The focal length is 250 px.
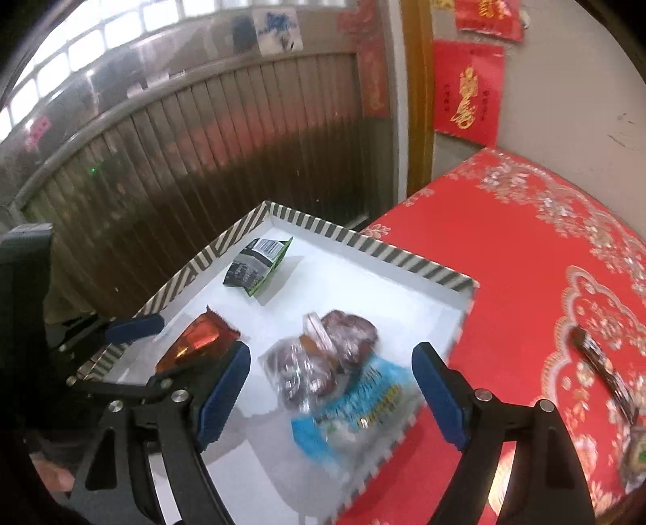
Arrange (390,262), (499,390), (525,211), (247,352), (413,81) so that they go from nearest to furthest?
(247,352) → (499,390) → (390,262) → (525,211) → (413,81)

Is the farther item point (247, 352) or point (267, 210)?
point (267, 210)

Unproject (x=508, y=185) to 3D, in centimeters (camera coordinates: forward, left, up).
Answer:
(30.4, -28.9, 14.9)

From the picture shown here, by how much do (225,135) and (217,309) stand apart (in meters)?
0.252

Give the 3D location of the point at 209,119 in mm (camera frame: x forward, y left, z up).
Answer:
(263, 165, 219)

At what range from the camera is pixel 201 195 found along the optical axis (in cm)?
32.1

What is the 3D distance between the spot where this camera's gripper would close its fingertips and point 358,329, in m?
0.026

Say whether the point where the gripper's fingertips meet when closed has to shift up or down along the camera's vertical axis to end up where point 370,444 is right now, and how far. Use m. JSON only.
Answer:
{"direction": "down", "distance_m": 0.057}

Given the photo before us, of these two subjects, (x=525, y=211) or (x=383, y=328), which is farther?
(x=525, y=211)

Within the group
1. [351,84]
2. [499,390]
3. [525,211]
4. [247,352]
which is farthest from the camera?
[351,84]

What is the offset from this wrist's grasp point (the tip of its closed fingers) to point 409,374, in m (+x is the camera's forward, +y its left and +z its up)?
(0.016, -0.050, -0.025)

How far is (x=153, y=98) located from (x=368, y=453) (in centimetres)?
40.7

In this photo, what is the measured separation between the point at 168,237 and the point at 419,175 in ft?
2.038

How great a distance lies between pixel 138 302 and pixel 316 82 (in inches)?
18.69

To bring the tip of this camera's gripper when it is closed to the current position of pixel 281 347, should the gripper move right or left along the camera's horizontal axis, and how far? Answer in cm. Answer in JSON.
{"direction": "left", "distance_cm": 2.9}

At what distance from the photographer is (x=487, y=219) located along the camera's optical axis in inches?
10.08

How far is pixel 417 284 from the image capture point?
0.191 metres

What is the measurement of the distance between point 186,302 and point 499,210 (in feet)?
1.283

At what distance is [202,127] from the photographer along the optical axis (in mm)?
263

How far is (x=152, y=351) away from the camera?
0.191m

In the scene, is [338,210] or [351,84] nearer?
[351,84]

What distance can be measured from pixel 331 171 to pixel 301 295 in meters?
0.347

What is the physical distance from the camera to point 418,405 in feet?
0.388

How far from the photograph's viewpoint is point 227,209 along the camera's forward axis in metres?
0.365

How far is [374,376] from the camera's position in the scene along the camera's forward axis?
14.0 cm

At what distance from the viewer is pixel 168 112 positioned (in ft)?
0.710

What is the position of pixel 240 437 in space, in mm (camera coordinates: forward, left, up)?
(139, 62, -111)
